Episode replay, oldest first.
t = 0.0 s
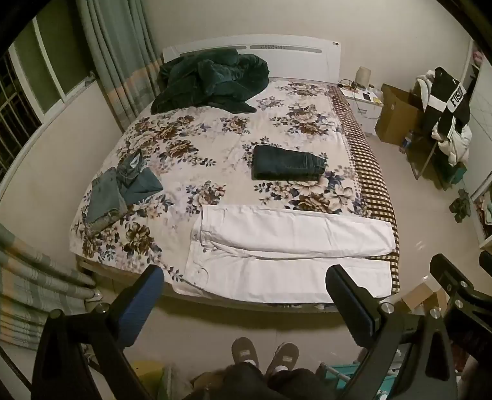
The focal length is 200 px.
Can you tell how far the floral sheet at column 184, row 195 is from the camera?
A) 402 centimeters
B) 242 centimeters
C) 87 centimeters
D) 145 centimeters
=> C
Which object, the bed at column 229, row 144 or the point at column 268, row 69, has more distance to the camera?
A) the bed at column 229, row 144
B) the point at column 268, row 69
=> B
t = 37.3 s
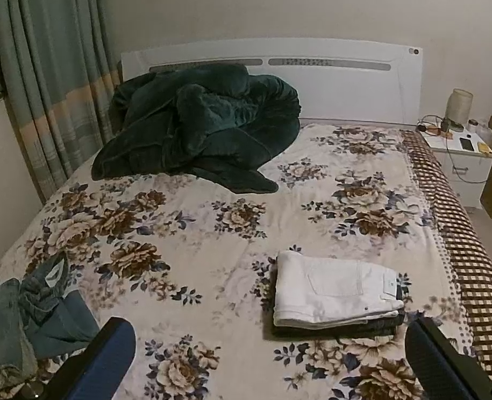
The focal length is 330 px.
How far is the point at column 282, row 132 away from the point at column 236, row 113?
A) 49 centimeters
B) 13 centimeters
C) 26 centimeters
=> C
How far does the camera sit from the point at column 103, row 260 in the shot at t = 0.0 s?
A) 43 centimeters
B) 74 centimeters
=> B
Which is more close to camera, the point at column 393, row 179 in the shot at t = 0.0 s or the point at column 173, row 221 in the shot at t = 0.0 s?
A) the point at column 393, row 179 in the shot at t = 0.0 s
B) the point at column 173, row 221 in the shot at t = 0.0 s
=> B
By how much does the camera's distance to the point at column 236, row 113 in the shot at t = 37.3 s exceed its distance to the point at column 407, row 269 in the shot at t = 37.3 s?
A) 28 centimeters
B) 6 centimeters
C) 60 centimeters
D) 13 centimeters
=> C
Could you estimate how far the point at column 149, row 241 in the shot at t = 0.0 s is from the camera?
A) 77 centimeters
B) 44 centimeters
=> A
